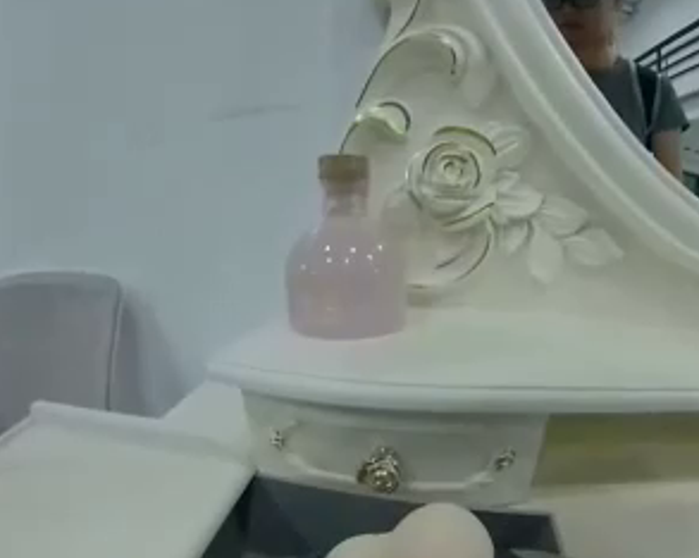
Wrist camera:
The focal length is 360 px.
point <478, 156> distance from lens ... 9 inches
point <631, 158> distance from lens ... 8 inches
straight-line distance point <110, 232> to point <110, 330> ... 4 inches
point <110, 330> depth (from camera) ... 13 inches
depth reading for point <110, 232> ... 15 inches
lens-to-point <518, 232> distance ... 10 inches
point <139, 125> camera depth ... 13 inches
